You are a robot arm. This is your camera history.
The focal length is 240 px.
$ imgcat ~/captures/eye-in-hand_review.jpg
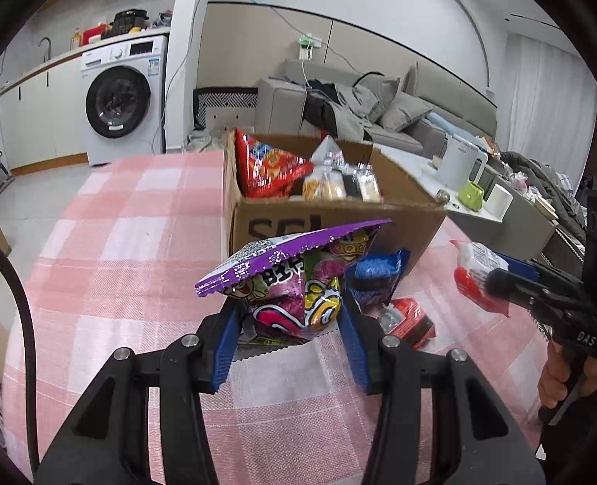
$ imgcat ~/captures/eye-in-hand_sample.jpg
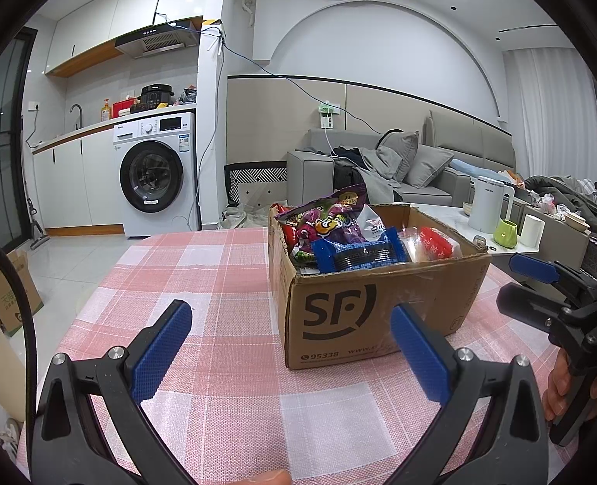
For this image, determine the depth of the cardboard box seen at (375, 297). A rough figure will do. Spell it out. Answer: Twenty-two centimetres.
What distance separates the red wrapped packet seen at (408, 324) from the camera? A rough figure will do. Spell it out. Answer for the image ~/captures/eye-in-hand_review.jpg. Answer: Twenty-five centimetres.
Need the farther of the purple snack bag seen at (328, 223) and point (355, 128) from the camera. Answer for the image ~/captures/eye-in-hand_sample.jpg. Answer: Point (355, 128).
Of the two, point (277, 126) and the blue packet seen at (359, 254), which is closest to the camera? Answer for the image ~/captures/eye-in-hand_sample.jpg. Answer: The blue packet seen at (359, 254).
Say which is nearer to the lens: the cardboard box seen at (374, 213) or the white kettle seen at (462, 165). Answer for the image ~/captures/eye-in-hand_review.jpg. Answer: The cardboard box.
